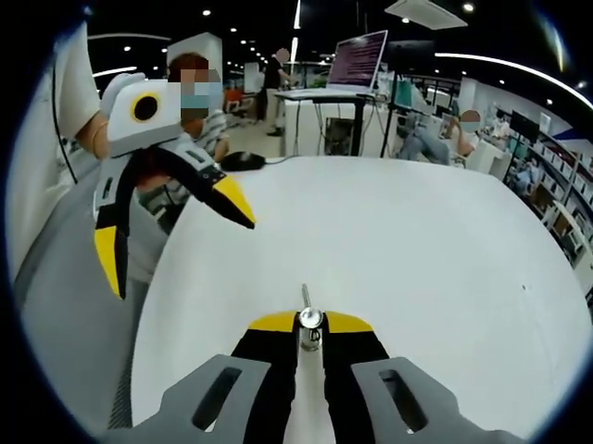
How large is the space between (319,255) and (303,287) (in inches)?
1.97

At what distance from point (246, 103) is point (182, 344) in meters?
4.705

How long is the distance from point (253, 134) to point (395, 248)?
3690 mm

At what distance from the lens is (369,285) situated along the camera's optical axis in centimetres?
20.6

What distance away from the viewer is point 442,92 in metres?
3.347

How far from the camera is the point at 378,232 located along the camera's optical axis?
10.79 inches

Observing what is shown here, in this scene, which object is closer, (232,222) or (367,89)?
(232,222)

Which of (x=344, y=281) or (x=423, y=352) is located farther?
(x=344, y=281)

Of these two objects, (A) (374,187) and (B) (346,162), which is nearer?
(A) (374,187)

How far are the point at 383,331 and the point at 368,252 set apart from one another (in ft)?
0.349

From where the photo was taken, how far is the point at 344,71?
0.552 meters

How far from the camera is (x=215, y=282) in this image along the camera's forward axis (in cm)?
20.0

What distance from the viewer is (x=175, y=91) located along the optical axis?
0.111m

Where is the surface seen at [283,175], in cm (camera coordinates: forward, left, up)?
(39.9, 4.9, 10.5)

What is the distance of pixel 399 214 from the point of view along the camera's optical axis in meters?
0.310

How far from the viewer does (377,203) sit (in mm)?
333

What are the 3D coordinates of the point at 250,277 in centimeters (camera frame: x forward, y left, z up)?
(20.9, 6.3, -5.9)

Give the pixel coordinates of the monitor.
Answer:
(356,57)
